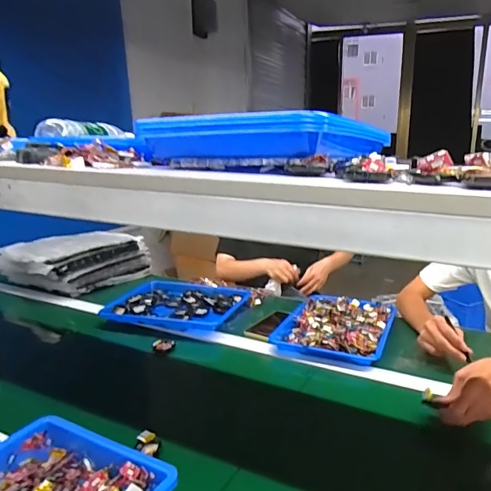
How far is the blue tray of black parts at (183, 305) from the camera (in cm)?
111.5
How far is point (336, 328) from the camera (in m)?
0.993
